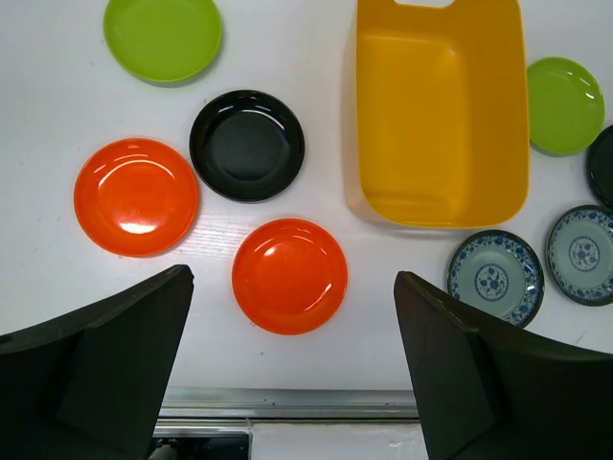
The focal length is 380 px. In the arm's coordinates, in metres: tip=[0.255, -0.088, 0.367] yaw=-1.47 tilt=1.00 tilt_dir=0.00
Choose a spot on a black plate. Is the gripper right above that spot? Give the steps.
Black plate: pixel (245, 138)
Where the gripper would land: (260, 275)
Gap right in the image: about -0.025 m
Gap up in the image: about 0.182 m
Image right, in the arm's axes = (cos(yaw), sin(yaw)) = (cos(-1.47), sin(-1.47)) = (0.101, -0.995)
Image up, in the arm's axes = (-sin(yaw), cos(yaw)) = (0.995, 0.101)
Move = gap right * image right + gap up * image up = -0.025 * (0.101, -0.995) + 0.182 * (0.995, 0.101) = (0.179, 0.043) m
Target = tip + move = (0.255, -0.088) + (0.179, 0.043) = (0.434, -0.045) m
Length of the move = sqrt(0.179^2 + 0.043^2) = 0.184 m
Lined up (within 0.02 m)? 0.184 >= 0.02, so no
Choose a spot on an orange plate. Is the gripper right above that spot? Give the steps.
Orange plate: pixel (137, 187)
Where the gripper would land: (260, 275)
Gap right in the image: about -0.162 m
Gap up in the image: about 0.110 m
Image right, in the arm's axes = (cos(yaw), sin(yaw)) = (cos(-1.47), sin(-1.47)) = (0.101, -0.995)
Image up, in the arm's axes = (-sin(yaw), cos(yaw)) = (0.995, 0.101)
Move = gap right * image right + gap up * image up = -0.162 * (0.101, -0.995) + 0.110 * (0.995, 0.101) = (0.093, 0.172) m
Target = tip + move = (0.255, -0.088) + (0.093, 0.172) = (0.348, 0.084) m
Length of the move = sqrt(0.093^2 + 0.172^2) = 0.196 m
Lined up (within 0.02 m)? 0.196 >= 0.02, so no
